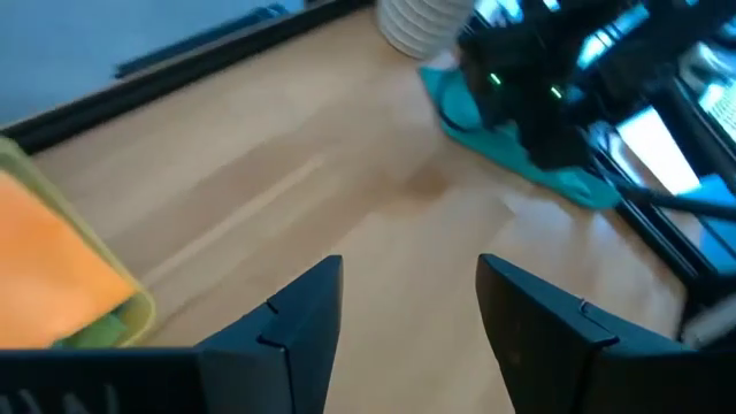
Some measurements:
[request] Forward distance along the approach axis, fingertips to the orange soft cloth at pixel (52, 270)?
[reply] 5in
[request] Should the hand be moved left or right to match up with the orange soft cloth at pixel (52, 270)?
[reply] left
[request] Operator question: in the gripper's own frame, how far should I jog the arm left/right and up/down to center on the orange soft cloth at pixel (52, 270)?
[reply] left 9in; down 3in
